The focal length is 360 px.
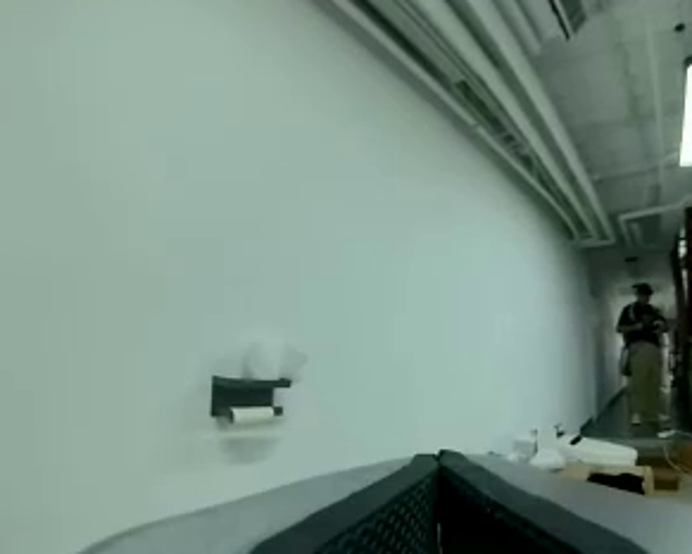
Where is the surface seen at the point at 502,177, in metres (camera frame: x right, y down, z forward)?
(1.088, -0.718, 2.321)

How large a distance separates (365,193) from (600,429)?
3.908 meters

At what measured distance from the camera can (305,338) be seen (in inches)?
41.73

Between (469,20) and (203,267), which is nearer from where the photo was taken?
(203,267)

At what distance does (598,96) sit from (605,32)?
56.0 centimetres

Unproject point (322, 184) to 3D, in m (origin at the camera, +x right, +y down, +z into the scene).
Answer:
(-0.082, -0.304, 1.180)

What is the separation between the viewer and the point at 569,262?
135.85 inches

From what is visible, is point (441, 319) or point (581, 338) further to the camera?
point (581, 338)

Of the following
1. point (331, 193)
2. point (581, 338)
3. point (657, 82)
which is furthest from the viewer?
point (581, 338)

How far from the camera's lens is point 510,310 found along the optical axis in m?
2.094

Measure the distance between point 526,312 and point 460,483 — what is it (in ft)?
8.271

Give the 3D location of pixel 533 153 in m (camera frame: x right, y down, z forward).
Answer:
(1.281, -0.880, 2.203)

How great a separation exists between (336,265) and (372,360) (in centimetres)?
35.0

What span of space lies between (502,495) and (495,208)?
7.639ft

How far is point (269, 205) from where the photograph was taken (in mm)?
1034

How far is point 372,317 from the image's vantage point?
125.9 cm

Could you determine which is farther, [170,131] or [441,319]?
[441,319]

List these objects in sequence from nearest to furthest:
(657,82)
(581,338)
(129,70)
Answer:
(129,70) < (657,82) < (581,338)

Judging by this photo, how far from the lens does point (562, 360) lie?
2824mm

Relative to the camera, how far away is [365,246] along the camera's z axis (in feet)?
4.204

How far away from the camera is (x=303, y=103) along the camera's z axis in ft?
3.805

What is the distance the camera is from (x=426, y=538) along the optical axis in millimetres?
92

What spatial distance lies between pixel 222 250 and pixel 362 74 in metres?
0.971
